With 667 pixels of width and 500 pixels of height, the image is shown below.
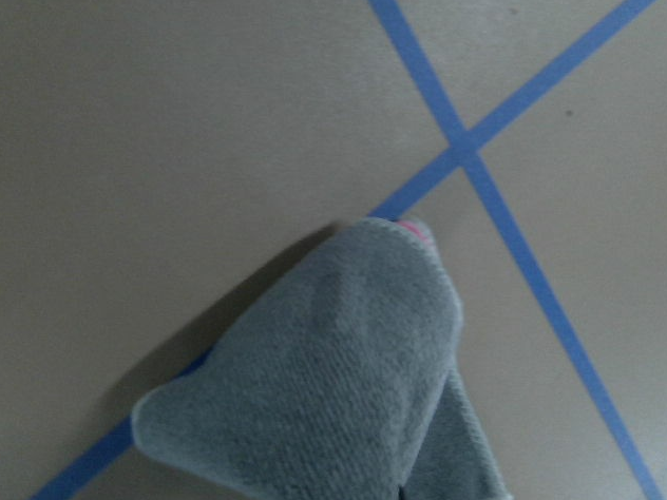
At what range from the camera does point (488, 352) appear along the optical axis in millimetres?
234

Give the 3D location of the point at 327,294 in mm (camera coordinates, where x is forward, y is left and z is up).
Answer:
(166, 2, -15)

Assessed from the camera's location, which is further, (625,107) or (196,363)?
(625,107)

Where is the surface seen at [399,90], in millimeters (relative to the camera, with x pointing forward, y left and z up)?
(191, -26, 63)

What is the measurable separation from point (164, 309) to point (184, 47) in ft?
0.297

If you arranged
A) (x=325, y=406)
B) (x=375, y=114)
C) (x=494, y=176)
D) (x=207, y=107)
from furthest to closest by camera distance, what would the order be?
(x=494, y=176) > (x=375, y=114) > (x=207, y=107) > (x=325, y=406)

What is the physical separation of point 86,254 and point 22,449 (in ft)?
0.238

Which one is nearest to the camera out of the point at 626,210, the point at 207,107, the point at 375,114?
the point at 207,107

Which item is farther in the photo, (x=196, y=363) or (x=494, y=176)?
(x=494, y=176)

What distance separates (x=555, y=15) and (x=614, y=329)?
0.535 feet

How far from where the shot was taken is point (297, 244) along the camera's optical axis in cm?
18.9

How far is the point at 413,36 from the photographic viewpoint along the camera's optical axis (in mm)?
188

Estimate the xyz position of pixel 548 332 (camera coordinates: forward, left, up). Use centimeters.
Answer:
(24.5, -10.8, -4.2)

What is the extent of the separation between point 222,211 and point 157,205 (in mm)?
22

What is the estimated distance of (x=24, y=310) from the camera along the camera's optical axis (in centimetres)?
16.1

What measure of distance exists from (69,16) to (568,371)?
0.267 m

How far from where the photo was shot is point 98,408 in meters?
0.176

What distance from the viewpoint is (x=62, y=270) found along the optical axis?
0.163 m

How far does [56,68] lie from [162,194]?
0.049 metres

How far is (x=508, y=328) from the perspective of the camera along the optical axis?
235 mm

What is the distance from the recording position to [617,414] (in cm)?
27.6

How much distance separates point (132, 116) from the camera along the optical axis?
0.528ft

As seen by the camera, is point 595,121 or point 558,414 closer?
point 595,121
